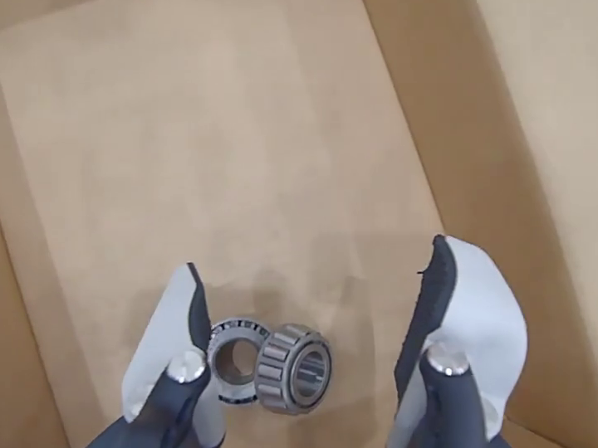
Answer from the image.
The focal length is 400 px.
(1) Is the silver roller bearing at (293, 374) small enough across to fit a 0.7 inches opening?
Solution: No
